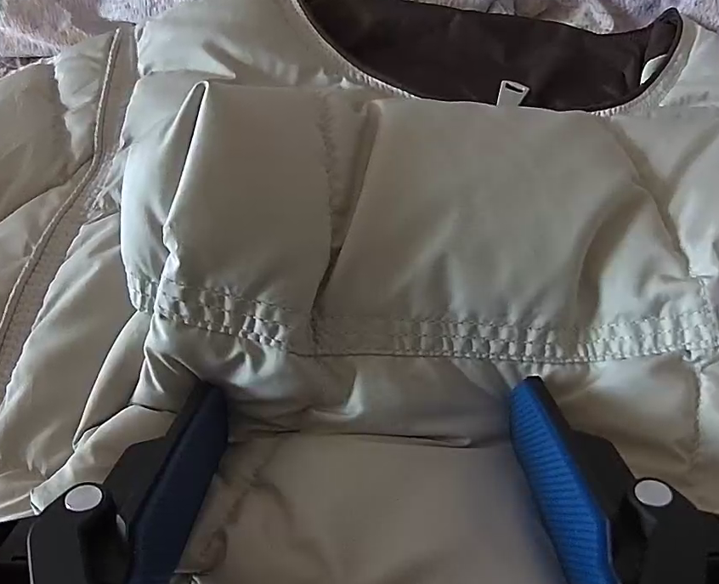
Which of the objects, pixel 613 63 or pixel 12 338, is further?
pixel 613 63

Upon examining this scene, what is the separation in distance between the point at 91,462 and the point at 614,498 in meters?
0.090

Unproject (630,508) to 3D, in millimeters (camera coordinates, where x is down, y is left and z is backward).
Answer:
(34, -41, -67)

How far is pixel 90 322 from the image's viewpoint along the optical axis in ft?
0.400

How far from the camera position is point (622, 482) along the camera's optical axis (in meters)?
0.074

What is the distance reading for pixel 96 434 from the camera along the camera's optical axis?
89 millimetres

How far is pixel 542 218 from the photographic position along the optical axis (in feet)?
0.341

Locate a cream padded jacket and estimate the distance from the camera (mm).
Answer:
[455, 250], 103 mm

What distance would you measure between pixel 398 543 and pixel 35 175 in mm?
171

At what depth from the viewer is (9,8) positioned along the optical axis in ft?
0.836

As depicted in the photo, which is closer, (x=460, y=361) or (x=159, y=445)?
(x=159, y=445)

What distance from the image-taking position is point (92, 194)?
15.7 cm

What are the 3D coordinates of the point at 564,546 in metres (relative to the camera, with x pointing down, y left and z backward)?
(0.043, -0.034, -0.075)

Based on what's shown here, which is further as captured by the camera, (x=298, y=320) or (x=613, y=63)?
(x=613, y=63)

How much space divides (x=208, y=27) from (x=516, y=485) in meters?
0.200

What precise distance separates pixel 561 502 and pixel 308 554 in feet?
0.149

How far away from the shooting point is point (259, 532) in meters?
0.090

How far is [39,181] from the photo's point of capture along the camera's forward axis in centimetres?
16.2
